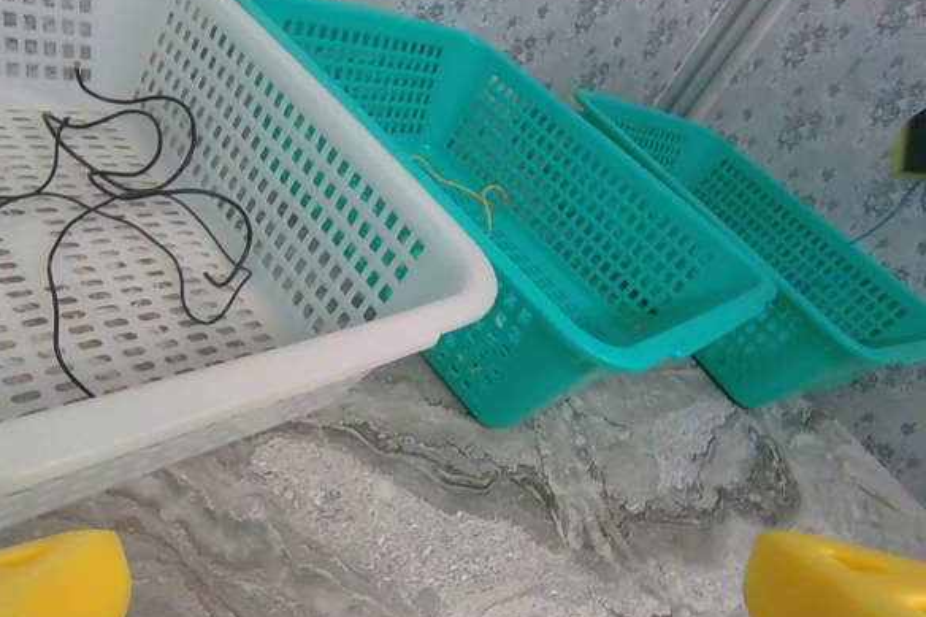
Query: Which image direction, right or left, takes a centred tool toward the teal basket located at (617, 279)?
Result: Right
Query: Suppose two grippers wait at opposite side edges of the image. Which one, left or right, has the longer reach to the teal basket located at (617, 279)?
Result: Left
